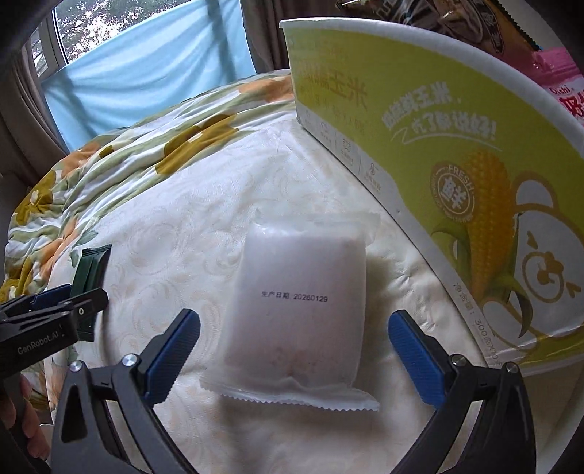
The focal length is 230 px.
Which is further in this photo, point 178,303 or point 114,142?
point 114,142

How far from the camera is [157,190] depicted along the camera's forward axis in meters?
0.191

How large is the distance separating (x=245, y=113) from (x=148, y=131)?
0.382 metres

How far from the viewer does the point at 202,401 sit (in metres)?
0.088

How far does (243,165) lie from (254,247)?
105mm

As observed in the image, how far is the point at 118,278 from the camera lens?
13.6cm

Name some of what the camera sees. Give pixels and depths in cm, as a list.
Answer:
- white plastic pouch [298,310]: 8.8 cm
- box [438,120]: 6.1 cm

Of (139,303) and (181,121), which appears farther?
(181,121)

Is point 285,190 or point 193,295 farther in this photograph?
point 285,190

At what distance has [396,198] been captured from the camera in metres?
0.118

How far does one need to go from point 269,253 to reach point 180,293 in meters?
0.069

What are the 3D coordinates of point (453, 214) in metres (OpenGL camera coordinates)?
(0.070, 0.015, -0.079)

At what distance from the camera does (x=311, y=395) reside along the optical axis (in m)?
0.074

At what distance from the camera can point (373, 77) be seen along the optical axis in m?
0.077

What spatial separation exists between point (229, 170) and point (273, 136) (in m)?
0.058

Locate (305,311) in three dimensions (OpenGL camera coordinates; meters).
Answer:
(0.005, -0.025, -0.087)

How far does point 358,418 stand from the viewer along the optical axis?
7.5 centimetres

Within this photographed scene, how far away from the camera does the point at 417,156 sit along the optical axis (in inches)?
3.31
